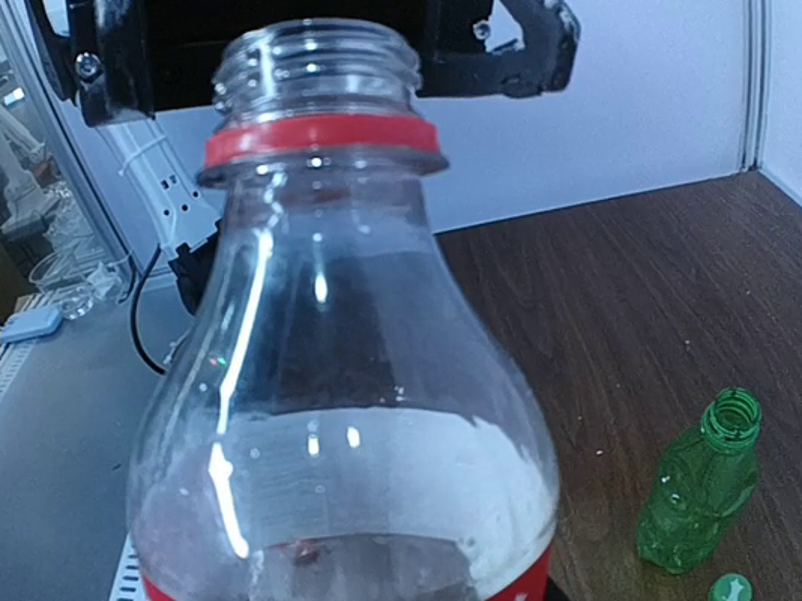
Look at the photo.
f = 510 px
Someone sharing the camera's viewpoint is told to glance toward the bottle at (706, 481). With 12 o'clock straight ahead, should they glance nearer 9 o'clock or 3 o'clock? 3 o'clock
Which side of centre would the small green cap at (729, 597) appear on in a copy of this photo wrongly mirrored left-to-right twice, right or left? right
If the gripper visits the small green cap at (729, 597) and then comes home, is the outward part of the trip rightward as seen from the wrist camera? yes
